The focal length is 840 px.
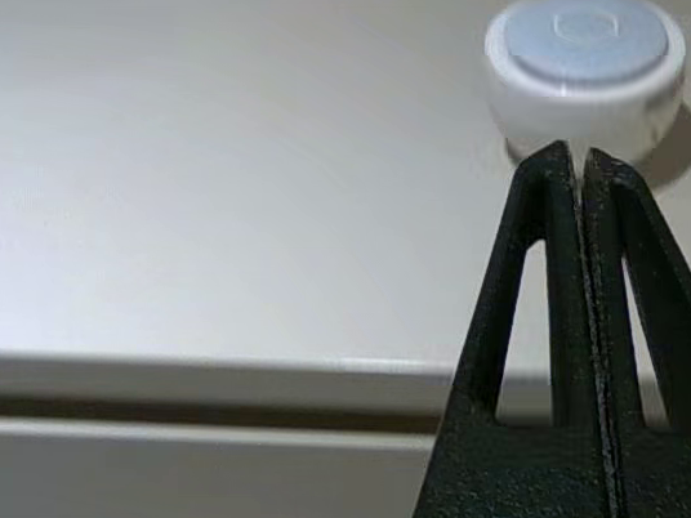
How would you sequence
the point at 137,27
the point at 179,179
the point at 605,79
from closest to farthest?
the point at 605,79 < the point at 179,179 < the point at 137,27

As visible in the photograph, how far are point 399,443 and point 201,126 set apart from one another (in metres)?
0.180

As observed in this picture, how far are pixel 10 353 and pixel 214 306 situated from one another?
6.8 centimetres

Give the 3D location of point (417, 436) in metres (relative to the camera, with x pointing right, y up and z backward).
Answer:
(0.025, -0.060, -0.288)

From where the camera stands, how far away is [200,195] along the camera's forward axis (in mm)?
363

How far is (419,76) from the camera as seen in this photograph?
1.282 feet

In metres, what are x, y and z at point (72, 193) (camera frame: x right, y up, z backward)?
(-0.111, 0.028, -0.377)

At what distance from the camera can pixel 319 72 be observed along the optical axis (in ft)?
1.331

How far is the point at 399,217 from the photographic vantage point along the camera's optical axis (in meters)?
0.335

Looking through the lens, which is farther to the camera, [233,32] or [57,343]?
[233,32]

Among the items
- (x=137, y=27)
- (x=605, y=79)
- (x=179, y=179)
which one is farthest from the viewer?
(x=137, y=27)

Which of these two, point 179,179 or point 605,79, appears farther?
point 179,179

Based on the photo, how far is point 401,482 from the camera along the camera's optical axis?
0.303 meters

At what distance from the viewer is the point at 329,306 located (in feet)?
1.008

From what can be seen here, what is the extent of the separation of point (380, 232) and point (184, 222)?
0.080 meters

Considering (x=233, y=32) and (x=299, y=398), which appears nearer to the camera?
(x=299, y=398)

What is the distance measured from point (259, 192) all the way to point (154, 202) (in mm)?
43

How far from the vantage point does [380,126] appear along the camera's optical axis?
1.223 feet

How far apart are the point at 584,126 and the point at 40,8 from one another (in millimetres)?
321

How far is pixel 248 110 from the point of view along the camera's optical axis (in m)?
0.394

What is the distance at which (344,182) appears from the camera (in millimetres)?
353

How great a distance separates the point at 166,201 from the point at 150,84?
8.5cm

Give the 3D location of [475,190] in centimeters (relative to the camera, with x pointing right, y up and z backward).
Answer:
(5.3, 2.8, -33.6)
